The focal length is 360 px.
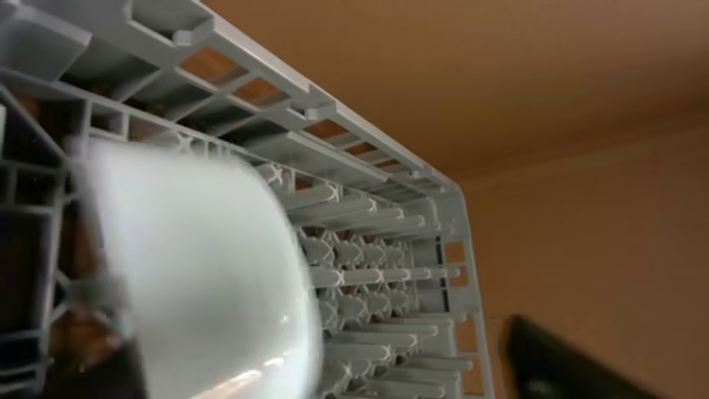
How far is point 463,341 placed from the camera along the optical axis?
0.468 meters

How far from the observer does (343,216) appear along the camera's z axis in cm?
35.4

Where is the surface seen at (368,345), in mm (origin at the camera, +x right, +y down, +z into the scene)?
(17, 144, 352)

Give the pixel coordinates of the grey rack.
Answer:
[377,276]

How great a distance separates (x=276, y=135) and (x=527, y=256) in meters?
0.510

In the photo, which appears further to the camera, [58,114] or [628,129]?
[628,129]

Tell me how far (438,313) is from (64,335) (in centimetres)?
40.9

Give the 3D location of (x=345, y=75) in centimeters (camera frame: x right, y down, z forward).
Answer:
(-0.6, -11.7, 34.4)

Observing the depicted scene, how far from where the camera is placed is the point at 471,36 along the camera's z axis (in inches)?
11.98

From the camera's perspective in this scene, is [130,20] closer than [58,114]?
Yes

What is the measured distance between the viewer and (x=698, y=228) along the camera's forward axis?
0.503 metres

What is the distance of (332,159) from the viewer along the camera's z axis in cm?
30.7

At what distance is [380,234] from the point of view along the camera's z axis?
42.8 cm

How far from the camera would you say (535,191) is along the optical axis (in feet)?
2.038

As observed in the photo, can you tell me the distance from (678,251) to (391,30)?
0.528 m

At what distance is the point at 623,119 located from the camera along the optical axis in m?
0.497

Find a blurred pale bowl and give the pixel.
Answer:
(189, 276)

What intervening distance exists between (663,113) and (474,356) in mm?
423

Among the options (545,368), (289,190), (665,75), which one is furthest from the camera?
(665,75)
